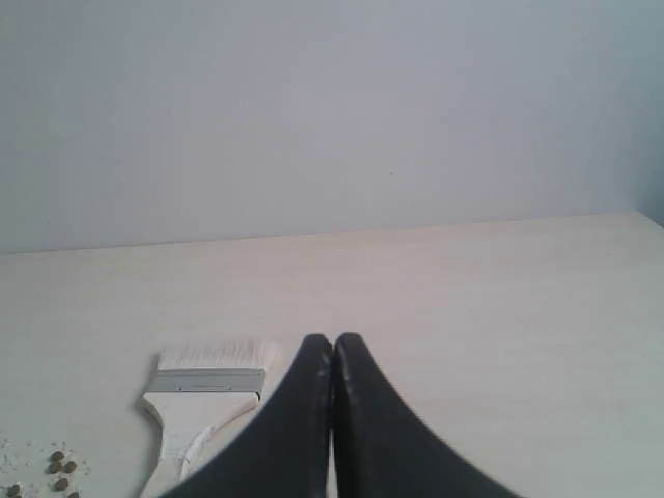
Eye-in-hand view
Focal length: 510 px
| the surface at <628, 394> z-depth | 395 millimetres |
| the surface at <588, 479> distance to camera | 330 millimetres |
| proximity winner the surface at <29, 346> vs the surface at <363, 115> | the surface at <29, 346> |
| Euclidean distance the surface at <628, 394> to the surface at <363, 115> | 386 millimetres |
